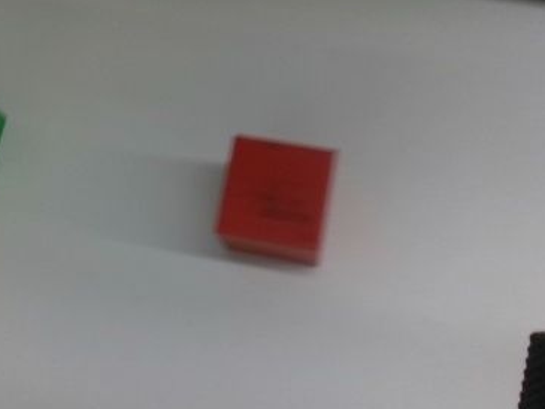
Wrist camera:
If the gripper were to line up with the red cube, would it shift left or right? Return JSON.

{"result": "right"}

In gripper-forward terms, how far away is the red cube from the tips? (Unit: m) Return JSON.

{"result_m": 0.197}

